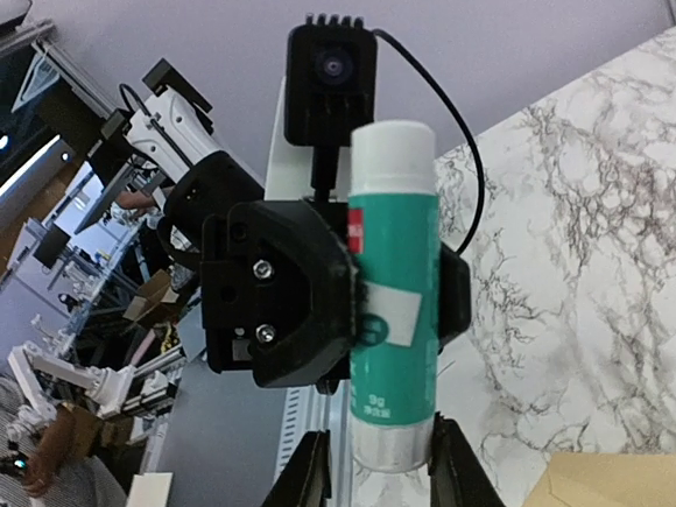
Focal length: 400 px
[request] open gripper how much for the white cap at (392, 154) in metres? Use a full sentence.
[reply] From the image, the width of the white cap at (392, 154) is estimated at 0.017 m.
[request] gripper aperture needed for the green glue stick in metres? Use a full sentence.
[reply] Side to side, the width of the green glue stick is about 0.015 m.
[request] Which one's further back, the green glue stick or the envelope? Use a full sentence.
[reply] For the green glue stick versus the envelope, the deeper object is the envelope.
